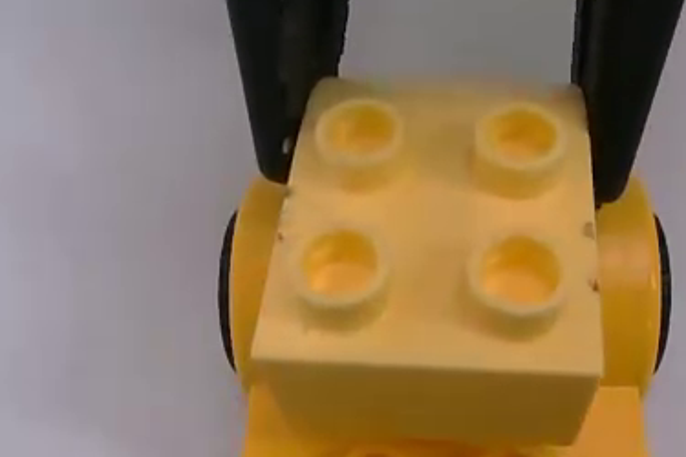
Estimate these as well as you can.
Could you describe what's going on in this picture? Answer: Two black gripper fingers reach in from the top, on either side of a pale yellow toy block with hollow studs. Beneath it are deeper yellow-orange parts, including rounded pieces with black edges sticking out at both sides. The background is a plain, pale greyish surface.
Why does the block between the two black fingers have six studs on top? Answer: It has four studs, not six.
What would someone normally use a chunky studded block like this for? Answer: It's normally a toy for snapping together with other blocks to build things.
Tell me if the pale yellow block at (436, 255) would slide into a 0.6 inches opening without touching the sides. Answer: No
